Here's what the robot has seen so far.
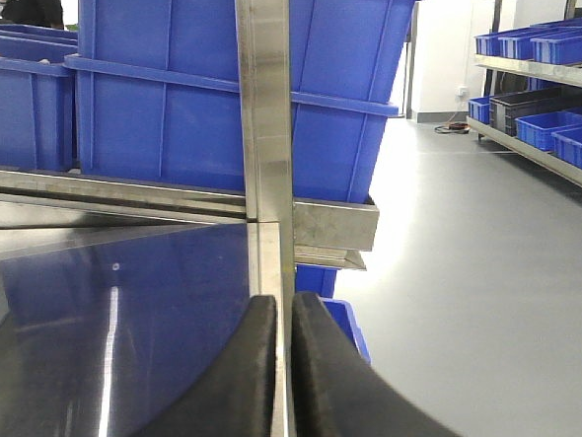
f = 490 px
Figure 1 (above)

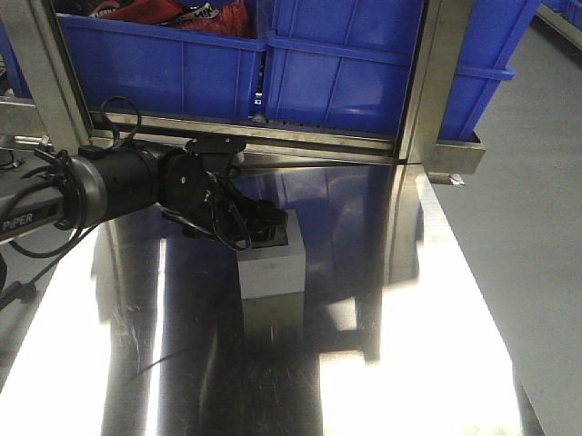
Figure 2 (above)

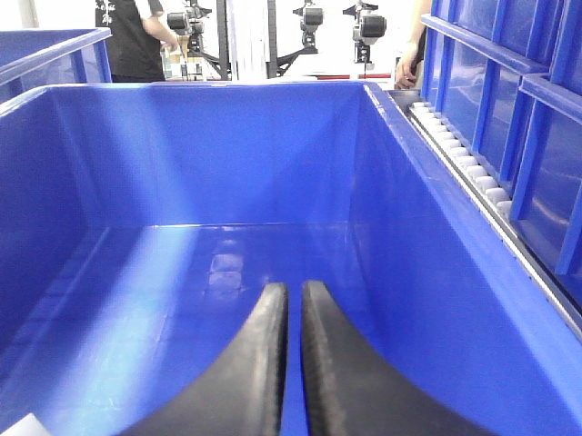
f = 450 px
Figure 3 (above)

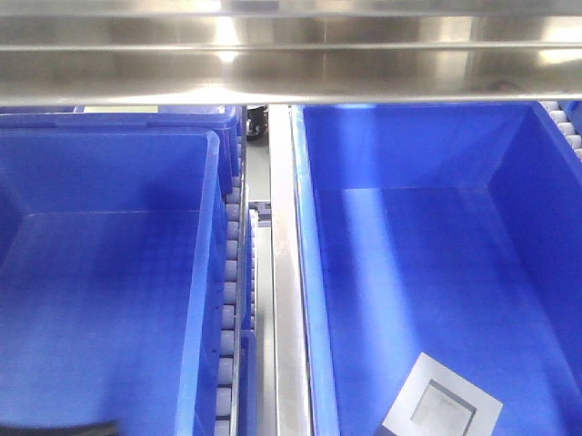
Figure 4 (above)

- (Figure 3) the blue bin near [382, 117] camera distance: 0.38 m
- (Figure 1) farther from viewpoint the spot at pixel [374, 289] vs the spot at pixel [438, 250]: The spot at pixel [438, 250]
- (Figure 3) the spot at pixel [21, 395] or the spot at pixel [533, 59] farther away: The spot at pixel [533, 59]
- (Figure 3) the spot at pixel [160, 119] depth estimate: 0.49 m
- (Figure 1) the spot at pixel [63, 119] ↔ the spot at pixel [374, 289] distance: 1.58 m
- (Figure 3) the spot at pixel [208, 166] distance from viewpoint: 0.51 m
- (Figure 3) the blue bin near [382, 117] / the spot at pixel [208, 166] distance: 0.22 m
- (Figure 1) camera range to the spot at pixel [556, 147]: 3.09 m
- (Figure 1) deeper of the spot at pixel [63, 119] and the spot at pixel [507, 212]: The spot at pixel [507, 212]
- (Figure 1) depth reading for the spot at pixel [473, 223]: 2.72 m
